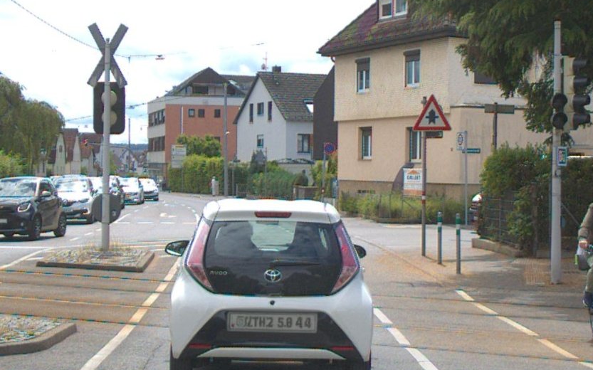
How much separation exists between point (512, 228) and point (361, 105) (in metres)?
26.6

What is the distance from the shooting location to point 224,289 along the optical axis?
8.43 m

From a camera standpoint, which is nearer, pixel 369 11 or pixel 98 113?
pixel 98 113

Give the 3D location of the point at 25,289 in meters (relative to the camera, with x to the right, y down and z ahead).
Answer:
(-3.97, 1.46, 16.78)

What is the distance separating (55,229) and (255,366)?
866 inches

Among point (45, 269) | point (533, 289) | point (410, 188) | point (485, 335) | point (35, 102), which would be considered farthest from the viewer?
point (35, 102)

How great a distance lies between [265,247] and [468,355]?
3797 mm

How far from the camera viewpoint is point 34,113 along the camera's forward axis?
65.4 m

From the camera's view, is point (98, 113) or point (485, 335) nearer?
point (485, 335)

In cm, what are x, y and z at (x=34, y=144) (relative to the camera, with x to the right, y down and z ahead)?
(-1552, -229, 6786)

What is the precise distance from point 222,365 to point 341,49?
1660 inches

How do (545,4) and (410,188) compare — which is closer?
(545,4)

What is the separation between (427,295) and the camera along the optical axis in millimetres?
17140

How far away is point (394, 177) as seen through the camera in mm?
47722

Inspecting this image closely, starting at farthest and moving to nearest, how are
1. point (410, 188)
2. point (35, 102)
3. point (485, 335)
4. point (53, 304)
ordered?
point (35, 102) → point (410, 188) → point (53, 304) → point (485, 335)

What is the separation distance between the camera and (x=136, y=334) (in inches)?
487

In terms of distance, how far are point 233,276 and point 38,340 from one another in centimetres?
300

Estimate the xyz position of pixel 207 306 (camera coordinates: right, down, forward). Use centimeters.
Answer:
(-65, 85, 841)

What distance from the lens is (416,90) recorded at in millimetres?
45974

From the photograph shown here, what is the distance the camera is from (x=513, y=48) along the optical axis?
22.8 metres

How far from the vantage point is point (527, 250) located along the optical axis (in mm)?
22255

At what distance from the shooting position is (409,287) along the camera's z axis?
18.0 meters

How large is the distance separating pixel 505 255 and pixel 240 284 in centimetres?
1526
